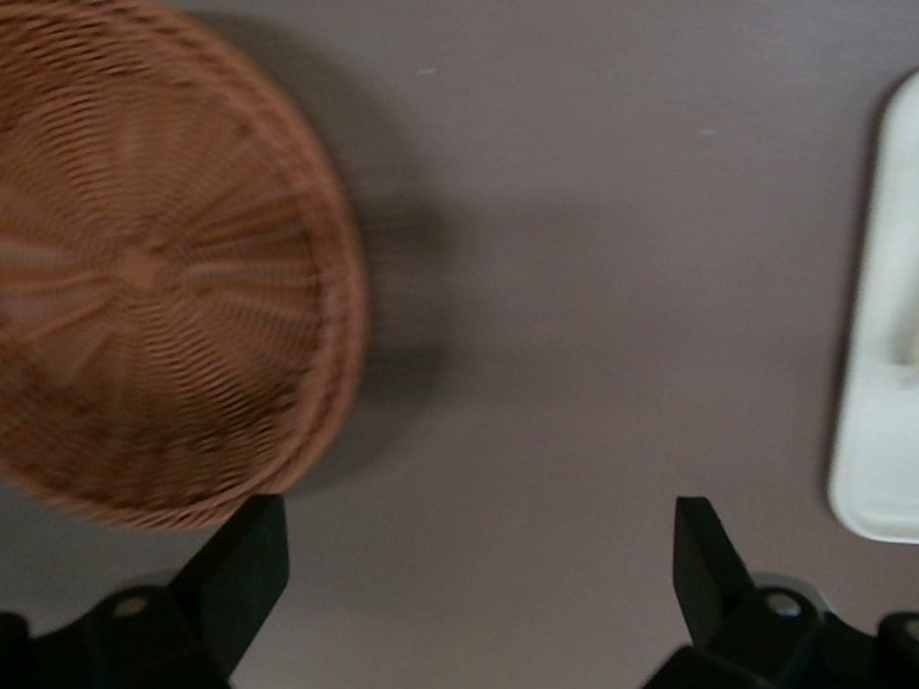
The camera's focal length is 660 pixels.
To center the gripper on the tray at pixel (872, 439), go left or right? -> right
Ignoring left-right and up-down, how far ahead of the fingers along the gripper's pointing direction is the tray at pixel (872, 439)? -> 20.3 cm
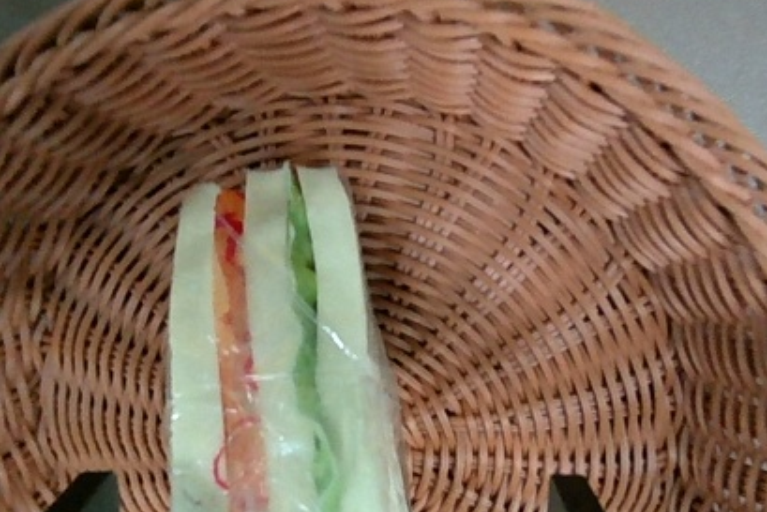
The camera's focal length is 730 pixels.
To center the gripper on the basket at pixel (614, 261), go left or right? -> right
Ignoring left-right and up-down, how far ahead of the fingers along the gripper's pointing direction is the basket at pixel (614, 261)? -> 6.3 cm
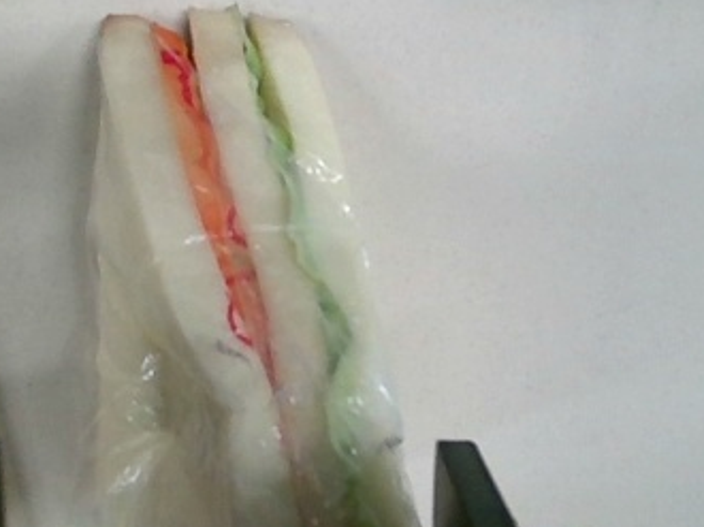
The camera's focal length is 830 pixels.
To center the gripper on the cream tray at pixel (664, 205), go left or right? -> right
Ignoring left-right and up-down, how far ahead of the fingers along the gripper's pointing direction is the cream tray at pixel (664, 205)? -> 9.2 cm
